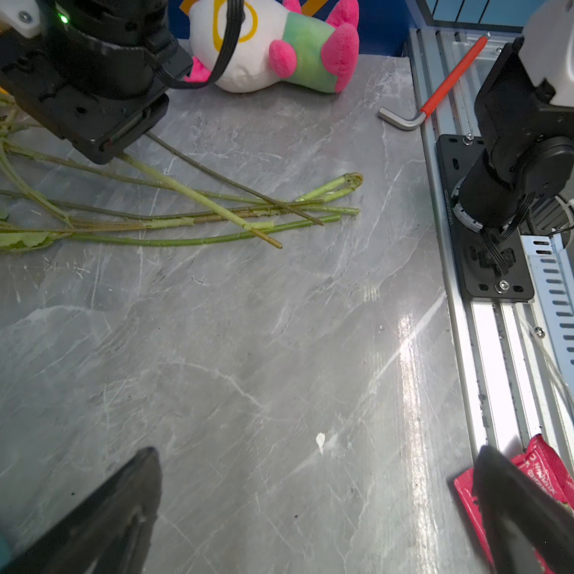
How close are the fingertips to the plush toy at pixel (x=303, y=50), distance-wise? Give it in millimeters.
Approximately 391 mm.
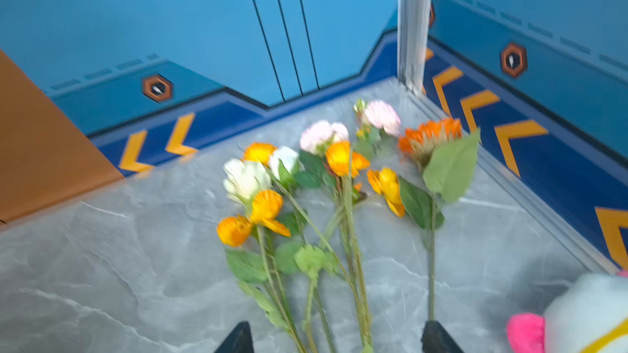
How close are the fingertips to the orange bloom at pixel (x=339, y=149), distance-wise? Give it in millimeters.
Approximately 313 mm.
